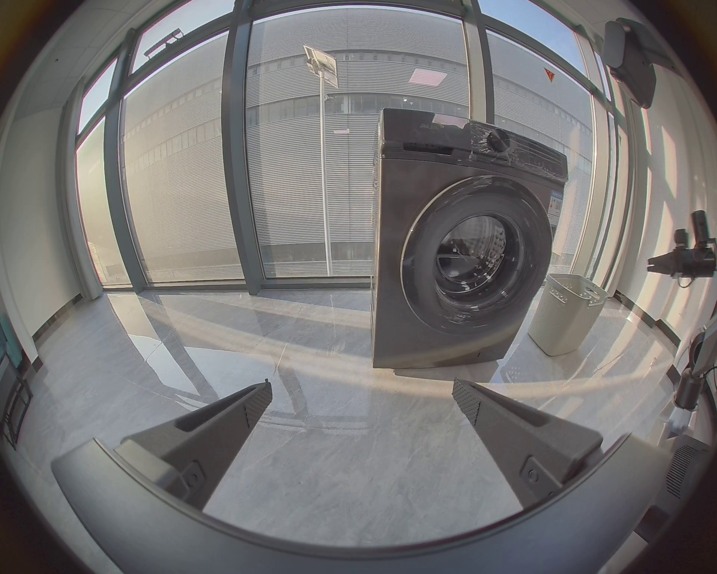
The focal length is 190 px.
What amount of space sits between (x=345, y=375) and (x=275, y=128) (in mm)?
1363

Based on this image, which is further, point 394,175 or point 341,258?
point 341,258

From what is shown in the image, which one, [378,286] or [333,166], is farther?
[333,166]

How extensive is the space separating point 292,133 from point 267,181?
0.328 m

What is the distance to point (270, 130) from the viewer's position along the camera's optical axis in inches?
35.08

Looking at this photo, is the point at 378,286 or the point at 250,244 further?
the point at 250,244

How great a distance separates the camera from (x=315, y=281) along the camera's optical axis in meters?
1.332

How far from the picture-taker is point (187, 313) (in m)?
1.034

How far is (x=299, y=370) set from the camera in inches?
28.57

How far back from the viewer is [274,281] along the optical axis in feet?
4.366

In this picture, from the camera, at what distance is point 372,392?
2.107 ft

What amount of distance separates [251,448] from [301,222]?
3.848ft

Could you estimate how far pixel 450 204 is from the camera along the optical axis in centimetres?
43.5

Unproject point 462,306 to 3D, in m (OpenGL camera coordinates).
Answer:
(0.333, -0.066, -0.576)

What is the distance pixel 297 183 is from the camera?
106.1cm

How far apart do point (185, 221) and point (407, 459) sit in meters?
1.857

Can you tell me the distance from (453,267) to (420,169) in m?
0.318

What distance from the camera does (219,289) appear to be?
131.8 cm

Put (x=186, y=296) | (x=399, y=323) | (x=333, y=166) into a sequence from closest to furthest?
(x=399, y=323), (x=333, y=166), (x=186, y=296)

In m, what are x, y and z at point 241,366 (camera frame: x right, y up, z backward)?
(-0.508, -0.347, -0.717)

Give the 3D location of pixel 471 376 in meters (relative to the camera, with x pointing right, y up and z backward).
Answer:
(0.455, -0.364, -0.672)

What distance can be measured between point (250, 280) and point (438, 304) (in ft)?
3.835

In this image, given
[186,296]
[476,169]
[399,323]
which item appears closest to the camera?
[476,169]
